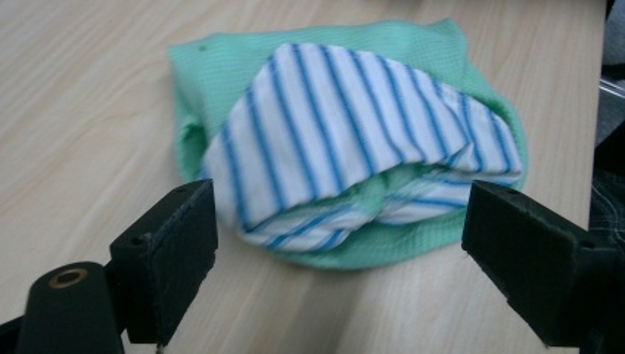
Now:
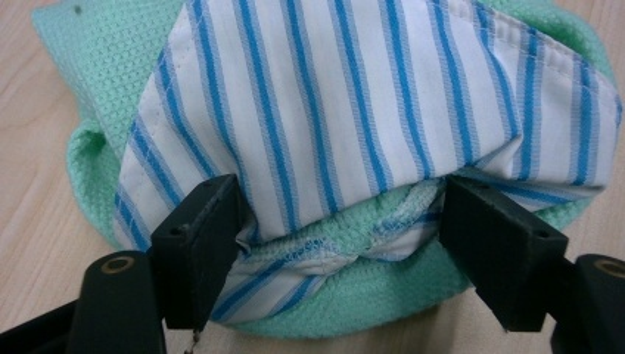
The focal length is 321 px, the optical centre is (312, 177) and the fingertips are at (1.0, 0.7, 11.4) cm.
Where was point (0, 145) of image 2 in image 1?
[110, 127]
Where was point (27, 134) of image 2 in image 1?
[130, 122]
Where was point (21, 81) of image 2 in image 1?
[130, 85]
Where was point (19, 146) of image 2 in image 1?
[124, 130]
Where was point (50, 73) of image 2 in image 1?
[155, 82]
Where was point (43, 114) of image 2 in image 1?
[146, 109]
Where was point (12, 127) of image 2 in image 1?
[119, 117]
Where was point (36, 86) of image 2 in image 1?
[140, 91]
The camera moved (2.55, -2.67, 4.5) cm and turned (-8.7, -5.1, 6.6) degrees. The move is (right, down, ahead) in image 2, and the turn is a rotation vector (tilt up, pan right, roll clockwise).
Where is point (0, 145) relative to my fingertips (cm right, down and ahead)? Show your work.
In image 1: (110, 127)
Lens distortion: small
Without the rotation = (110, 127) rotated by (8.7, 5.1, -6.6) degrees = (136, 101)
Disparity in x = 136 - 0 = 136 px
Pixels from centre = 136 - 312 = -176 px
Depth = (focal length · move right - pixels from centre · move ahead) / disparity = (321 · 2.55 - (-176) · 4.5) / 136 = (818.55 - (-792)) / 136 = 1610.55 / 136 = 11.8 cm
Right of the camera = (x - centre x) · depth / focal length = (0 - 312) · 11.8 / 321 = -11.5 cm
Down from the camera = (y - centre y) · depth / focal length = (145 - 177) · 11.8 / 321 = -1.2 cm
From the fingertips = (right, down, depth) - fingertips = (-11.5, -1.2, 11.8) - (1.0, 0.7, 11.4) = (-12.5, -1.9, 0.4) cm
Between the fingers? no
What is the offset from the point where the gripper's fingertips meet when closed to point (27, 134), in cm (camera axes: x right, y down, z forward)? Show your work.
In image 1: (130, 122)
Lens distortion: small
Without the rotation = (130, 122) rotated by (8.7, 5.1, -6.6) degrees = (153, 94)
Disparity in x = 153 - 27 = 126 px
Pixels from centre = 153 - 312 = -159 px
Depth = (focal length · move right - pixels from centre · move ahead) / disparity = (321 · 2.55 - (-159) · 4.5) / 126 = (818.55 - (-715.5)) / 126 = 1534.05 / 126 = 12.2 cm
Right of the camera ≈ -11.0 cm
Down from the camera ≈ -1.6 cm
From the fingertips = (right, down, depth) - fingertips = (-11.0, -1.6, 12.2) - (1.0, 0.7, 11.4) = (-12.0, -2.3, 0.8) cm
Between the fingers? no
